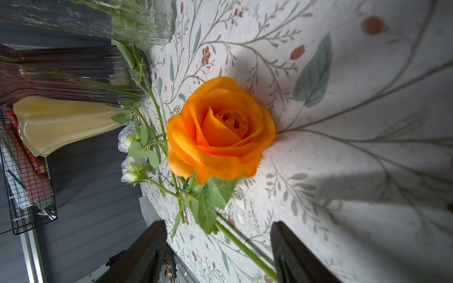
If the gripper's shell got scuffed by the green stem at x=268, y=270, which side, left or right in the camera's view, would the scuff least likely be on?
Answer: left
Do you disagree or agree: the gripper isn't to the left of the green stem at x=268, y=270 in the wrist camera image.
Answer: disagree
Comparing closeness to the camera, which of these claims is accurate: the green stem at x=268, y=270 is nearer or the orange rose at x=220, y=134 is nearer?
Answer: the orange rose is nearer
